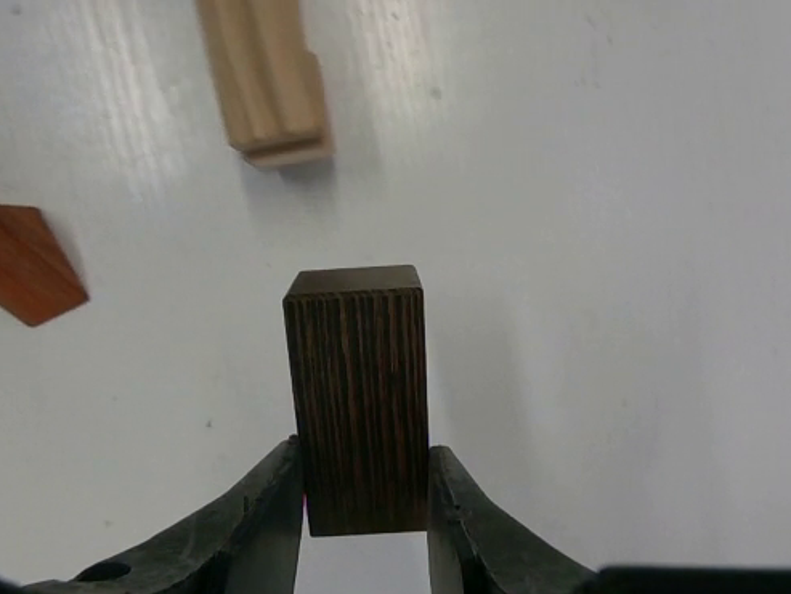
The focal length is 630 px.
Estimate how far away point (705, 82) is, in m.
0.252
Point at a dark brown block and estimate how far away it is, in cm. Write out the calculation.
Pixel: (355, 321)
Edge pixels: (296, 405), (426, 397)
Span in the image = √((426 − 296)² + (405 − 397)²) = 130 px
Real span ≈ 2.8 cm
Depth = focal length × real span ÷ span in the image = 630 × 2.8 ÷ 130 = 13.6 cm
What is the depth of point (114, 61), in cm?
24.1
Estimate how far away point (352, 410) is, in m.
0.138
